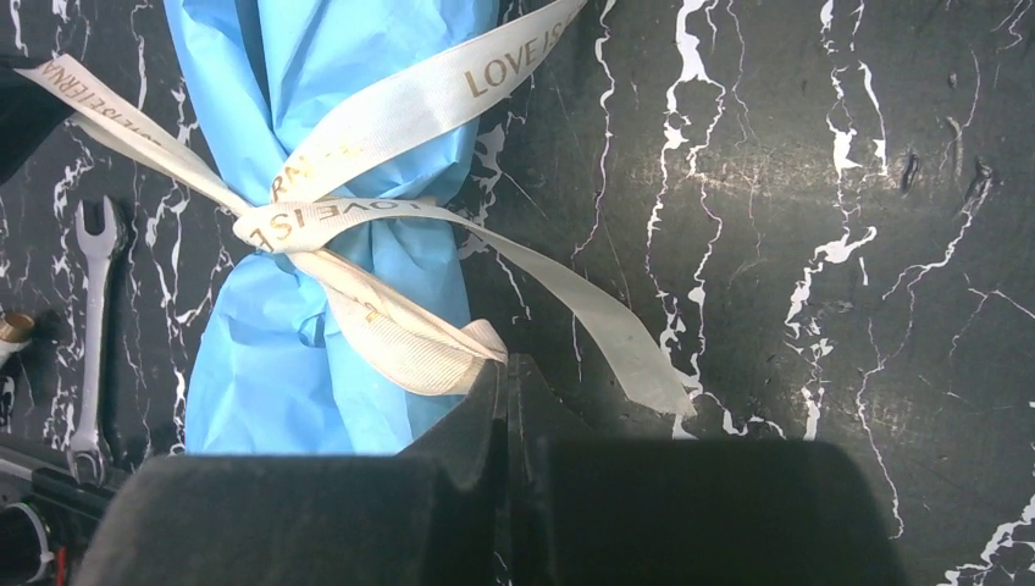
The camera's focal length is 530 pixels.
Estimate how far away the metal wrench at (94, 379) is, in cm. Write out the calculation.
True span ≈ 21.9 cm
Edges: (90, 483), (101, 200)
Span in the image = √((101 − 90)² + (483 − 200)²) = 283 px
Depth = focal length × true span / span in the image = 530 × 21.9 / 283 = 41.0 cm
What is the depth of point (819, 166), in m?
0.21
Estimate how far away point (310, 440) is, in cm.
20.4
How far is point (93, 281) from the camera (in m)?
0.38
